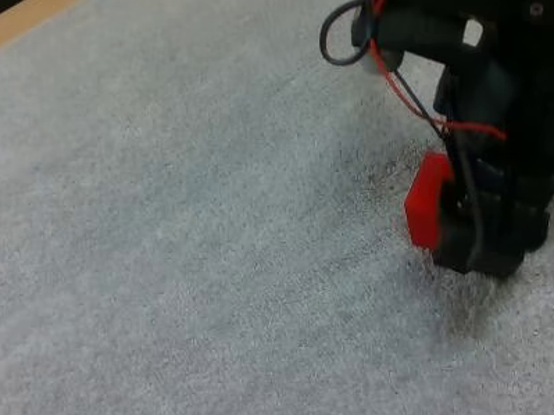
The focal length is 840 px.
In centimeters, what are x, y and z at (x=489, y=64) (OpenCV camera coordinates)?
(8.3, -5.6, 32.8)

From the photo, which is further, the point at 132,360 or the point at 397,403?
the point at 132,360

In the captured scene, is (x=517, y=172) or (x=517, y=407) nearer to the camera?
(x=517, y=172)

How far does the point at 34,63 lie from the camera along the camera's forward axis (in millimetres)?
641

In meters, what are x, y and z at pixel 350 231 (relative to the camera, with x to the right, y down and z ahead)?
(0.042, 0.014, 0.489)

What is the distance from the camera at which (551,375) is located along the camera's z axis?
40.8 cm

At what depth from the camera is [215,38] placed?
61.1cm

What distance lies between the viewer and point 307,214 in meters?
0.50

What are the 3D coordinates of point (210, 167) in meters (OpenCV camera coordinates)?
(-0.042, -0.025, 0.543)

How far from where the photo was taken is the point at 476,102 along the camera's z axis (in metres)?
0.34

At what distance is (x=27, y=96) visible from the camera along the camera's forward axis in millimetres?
621

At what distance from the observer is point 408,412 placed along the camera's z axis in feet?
1.36

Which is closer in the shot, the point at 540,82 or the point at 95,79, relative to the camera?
the point at 540,82

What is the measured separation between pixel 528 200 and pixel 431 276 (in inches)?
4.00

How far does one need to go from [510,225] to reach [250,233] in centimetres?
17.9

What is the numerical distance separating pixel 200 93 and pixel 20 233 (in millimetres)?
147

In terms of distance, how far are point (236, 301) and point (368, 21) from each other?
0.685ft

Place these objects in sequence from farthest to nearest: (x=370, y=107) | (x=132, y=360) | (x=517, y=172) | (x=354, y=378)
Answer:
(x=370, y=107) → (x=132, y=360) → (x=354, y=378) → (x=517, y=172)

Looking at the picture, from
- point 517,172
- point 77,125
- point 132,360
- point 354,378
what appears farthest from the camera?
point 77,125

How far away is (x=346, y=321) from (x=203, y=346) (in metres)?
0.08

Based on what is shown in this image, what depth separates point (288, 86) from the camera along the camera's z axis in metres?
0.57

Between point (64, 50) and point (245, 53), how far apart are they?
0.455ft

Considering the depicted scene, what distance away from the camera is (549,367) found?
0.41 meters
